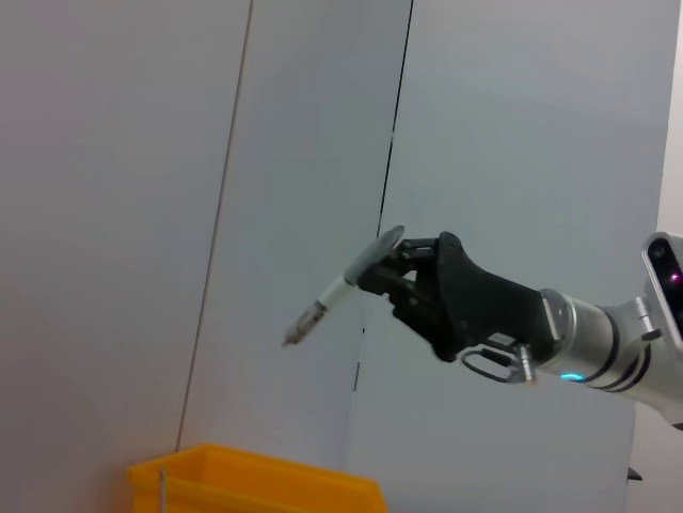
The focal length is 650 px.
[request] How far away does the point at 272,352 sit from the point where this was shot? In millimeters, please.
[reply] ~765 millimeters
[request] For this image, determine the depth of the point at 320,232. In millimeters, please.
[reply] ~837 millimeters
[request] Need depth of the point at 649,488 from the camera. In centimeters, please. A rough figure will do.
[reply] ~235 centimeters
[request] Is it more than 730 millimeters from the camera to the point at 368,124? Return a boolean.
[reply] True
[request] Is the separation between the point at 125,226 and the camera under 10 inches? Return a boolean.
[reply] False
